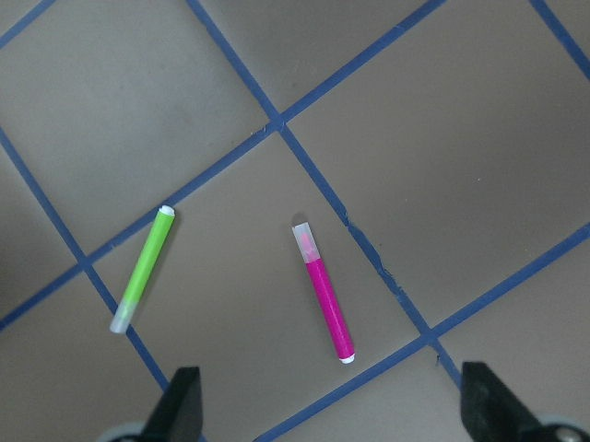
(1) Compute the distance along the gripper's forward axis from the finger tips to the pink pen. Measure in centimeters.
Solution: 22.5 cm
